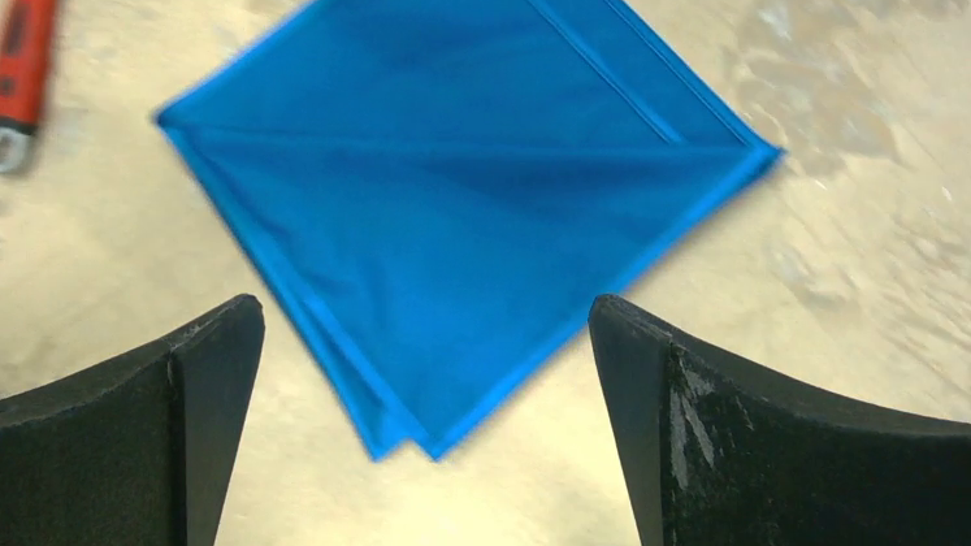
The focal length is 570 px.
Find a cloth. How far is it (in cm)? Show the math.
Pixel: (460, 147)
Opposite edges: (281, 302), (622, 1)
Size in the image = sqrt((622 - 281)**2 + (302 - 1)**2) = 455 px
Actual size ~ 25.4 cm
Distance = focal length * actual size / size in the image = 570 * 25.4 / 455 = 31.8 cm
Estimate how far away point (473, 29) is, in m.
0.326
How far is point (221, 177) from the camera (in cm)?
34.1
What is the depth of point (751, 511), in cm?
7.6
